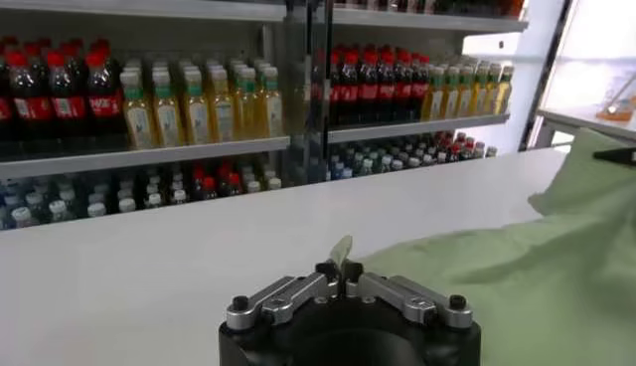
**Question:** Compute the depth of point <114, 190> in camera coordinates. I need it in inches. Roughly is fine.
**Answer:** 39

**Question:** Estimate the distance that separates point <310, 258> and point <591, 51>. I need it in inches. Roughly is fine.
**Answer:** 109

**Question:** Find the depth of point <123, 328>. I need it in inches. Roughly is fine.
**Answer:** 11

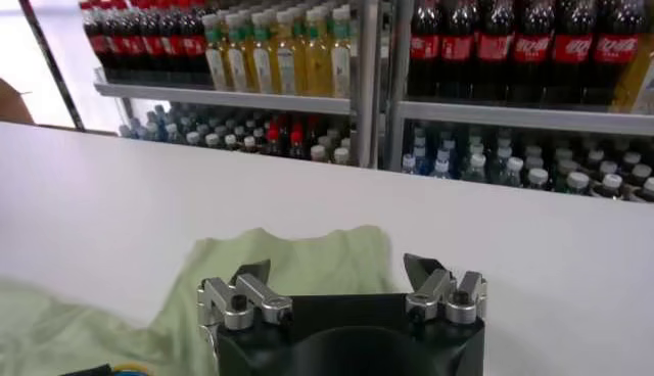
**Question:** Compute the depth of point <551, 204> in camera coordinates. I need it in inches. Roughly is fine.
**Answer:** 12

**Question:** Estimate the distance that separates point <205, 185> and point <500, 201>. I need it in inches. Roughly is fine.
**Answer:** 12

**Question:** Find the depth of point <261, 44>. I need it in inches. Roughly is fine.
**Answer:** 34

